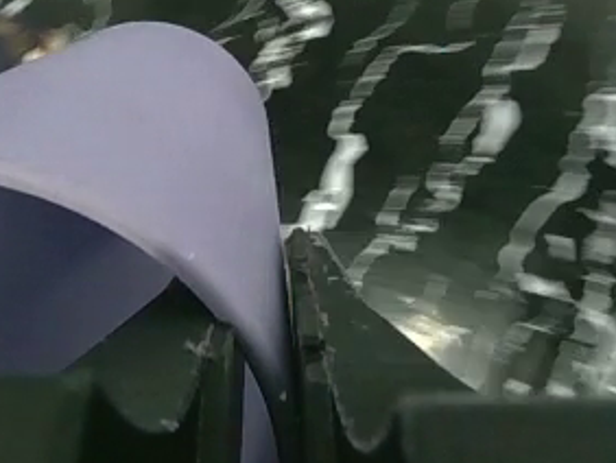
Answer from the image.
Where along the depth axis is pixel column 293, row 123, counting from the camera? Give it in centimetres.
39.9 centimetres.
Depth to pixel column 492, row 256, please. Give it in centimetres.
40.4 centimetres.
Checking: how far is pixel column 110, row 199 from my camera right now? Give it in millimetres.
96 millimetres.
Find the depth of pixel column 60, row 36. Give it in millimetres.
394 millimetres.
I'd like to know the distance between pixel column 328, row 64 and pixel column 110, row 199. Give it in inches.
12.3 inches.
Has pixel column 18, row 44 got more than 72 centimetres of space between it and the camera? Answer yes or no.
No.
